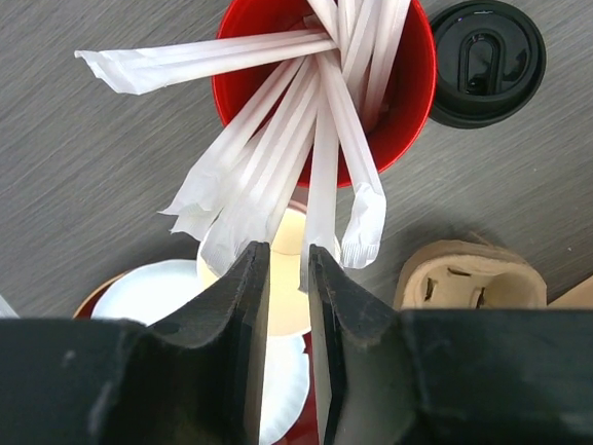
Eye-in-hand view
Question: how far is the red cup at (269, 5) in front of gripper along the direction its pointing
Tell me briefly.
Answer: Approx. 0.130 m.

